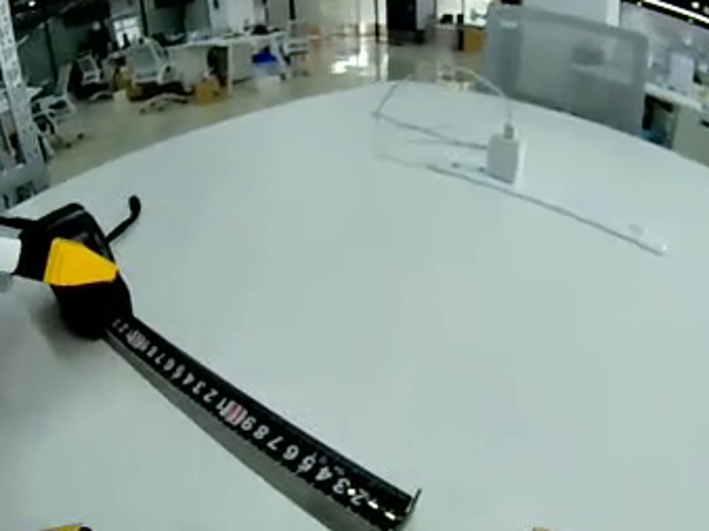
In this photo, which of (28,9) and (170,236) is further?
(28,9)

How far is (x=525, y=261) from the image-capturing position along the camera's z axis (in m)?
0.36

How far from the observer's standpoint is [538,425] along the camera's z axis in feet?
0.73

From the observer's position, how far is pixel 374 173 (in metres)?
0.52

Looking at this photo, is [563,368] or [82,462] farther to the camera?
[563,368]

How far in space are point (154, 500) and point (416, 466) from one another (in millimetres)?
130

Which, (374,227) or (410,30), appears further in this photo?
(410,30)

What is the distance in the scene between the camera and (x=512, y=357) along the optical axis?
266mm

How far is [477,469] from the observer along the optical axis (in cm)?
19.9

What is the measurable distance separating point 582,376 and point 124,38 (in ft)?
20.12

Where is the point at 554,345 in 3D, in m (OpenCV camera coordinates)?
(0.136, 0.050, 0.276)

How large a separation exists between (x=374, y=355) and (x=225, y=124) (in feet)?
2.04

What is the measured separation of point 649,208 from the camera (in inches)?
19.21

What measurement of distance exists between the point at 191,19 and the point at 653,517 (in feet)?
21.12

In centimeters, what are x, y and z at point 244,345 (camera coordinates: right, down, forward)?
(-6.9, 5.0, 27.2)

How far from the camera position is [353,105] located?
33.36 inches

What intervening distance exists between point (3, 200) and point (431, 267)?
3.571 feet

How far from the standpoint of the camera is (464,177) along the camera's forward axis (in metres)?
0.52

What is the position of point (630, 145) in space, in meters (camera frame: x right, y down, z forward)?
(0.560, -0.253, 0.755)

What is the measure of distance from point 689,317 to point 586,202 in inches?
8.42

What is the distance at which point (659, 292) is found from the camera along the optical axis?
13.06 inches

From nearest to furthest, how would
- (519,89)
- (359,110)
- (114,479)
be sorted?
(114,479)
(359,110)
(519,89)

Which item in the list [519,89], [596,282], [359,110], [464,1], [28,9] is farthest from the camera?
[464,1]
